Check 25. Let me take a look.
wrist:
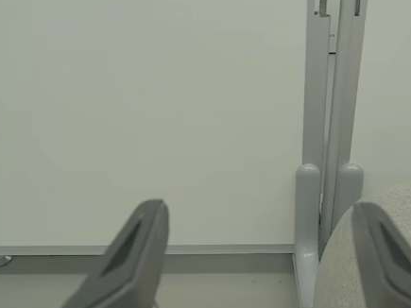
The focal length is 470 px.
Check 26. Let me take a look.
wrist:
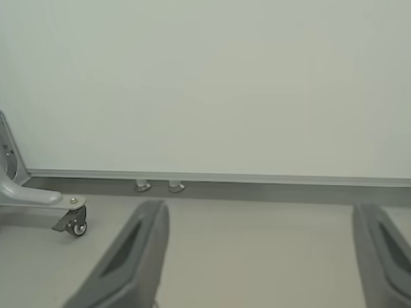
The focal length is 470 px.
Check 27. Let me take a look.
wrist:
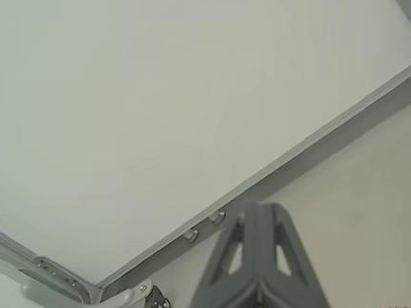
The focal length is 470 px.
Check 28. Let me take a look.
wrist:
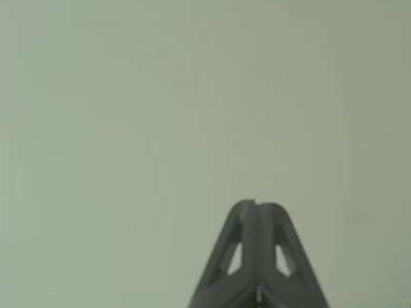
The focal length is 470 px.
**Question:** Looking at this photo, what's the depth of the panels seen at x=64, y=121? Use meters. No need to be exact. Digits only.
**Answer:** 0.80

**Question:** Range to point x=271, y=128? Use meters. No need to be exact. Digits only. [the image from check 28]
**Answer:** 0.81

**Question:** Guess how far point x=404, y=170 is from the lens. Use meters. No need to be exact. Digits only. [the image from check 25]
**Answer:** 0.72

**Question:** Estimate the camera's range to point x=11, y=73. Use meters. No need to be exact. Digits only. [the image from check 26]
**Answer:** 1.03

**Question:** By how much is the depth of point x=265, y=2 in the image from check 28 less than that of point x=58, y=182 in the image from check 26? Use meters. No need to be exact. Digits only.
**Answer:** 0.47

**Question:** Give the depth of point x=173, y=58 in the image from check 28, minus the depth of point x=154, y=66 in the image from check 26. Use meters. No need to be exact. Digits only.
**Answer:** -0.17

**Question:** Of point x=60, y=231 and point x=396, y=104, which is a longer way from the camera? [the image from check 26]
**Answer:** point x=60, y=231

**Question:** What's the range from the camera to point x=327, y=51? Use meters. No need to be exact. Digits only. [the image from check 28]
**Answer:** 0.74

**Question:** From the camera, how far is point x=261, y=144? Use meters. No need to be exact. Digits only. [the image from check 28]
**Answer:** 0.82

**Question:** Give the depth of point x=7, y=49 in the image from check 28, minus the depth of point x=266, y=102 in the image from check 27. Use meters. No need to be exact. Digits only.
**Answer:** -0.12

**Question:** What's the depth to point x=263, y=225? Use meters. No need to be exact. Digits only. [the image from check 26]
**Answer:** 0.93

